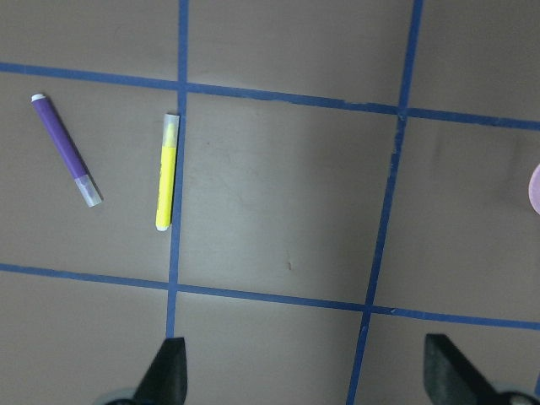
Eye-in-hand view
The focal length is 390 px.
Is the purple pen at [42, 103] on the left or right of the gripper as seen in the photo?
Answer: Left.
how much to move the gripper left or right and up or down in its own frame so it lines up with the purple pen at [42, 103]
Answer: Left 10.3 inches and up 5.3 inches.
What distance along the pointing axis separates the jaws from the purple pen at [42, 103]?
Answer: Approximately 10.7 inches.
